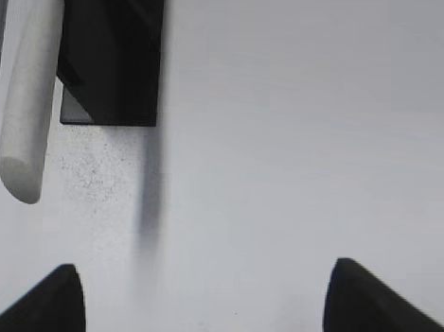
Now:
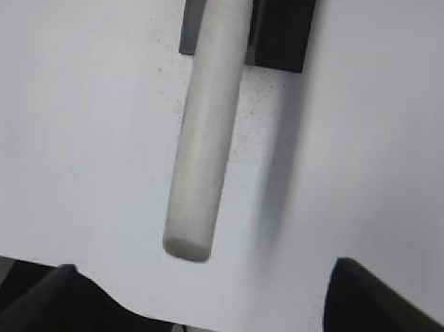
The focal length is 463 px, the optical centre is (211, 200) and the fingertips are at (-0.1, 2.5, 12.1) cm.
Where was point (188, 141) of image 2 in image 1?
[11, 89]
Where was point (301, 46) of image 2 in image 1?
[153, 106]
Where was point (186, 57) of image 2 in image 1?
[66, 124]
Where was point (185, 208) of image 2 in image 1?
[8, 134]
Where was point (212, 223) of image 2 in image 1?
[32, 145]
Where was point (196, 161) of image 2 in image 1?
[16, 97]
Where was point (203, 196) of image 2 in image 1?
[21, 123]
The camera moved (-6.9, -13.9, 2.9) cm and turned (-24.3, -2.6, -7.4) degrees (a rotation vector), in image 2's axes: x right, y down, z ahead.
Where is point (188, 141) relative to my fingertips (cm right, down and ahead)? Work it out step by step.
In image 1: (11, 89)
Lens distortion: small
Without the rotation = (11, 89) rotated by (24.3, 2.6, 7.4) degrees = (25, -186)
Disparity in y = -186 - 141 = -327 px
Pixels from centre = -186 - 200 = -386 px
Depth = (focal length * move down - pixels from centre * move ahead) / disparity = (463 * (-13.9) - (-386) * 2.9) / (-327) = (-6435.7 - (-1119.4)) / (-327) = -5316.3 / (-327) = 16.3 cm
Right of the camera = (x - centre x) * depth / focal length = (188 - 211) * 16.3 / 463 = -0.8 cm
Down from the camera = (y - centre y) * depth / focal length = (141 - 200) * 16.3 / 463 = -2.1 cm
From the fingertips = (right, down, depth) - fingertips = (-0.8, -2.1, 16.3) - (-0.1, 2.5, 12.1) = (-0.7, -4.6, 4.2) cm
Would the fingertips close on that exact spot? no
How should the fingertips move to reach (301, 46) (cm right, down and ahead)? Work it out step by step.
In image 1: (153, 106)
Lens distortion: small
Without the rotation = (153, 106) rotated by (24.3, 2.6, 7.4) degrees = (194, -139)
Disparity in y = -139 - 46 = -185 px
Pixels from centre = -139 - 200 = -339 px
Depth = (focal length * move down - pixels from centre * move ahead) / disparity = (463 * (-13.9) - (-339) * 2.9) / (-185) = (-6435.7 - (-983.1)) / (-185) = -5452.6 / (-185) = 29.5 cm
Right of the camera = (x - centre x) * depth / focal length = (301 - 211) * 29.5 / 463 = 5.7 cm
Down from the camera = (y - centre y) * depth / focal length = (46 - 200) * 29.5 / 463 = -9.8 cm
From the fingertips = (right, down, depth) - fingertips = (5.7, -9.8, 29.5) - (-0.1, 2.5, 12.1) = (5.8, -12.3, 17.4) cm
Would the fingertips close on that exact spot? no
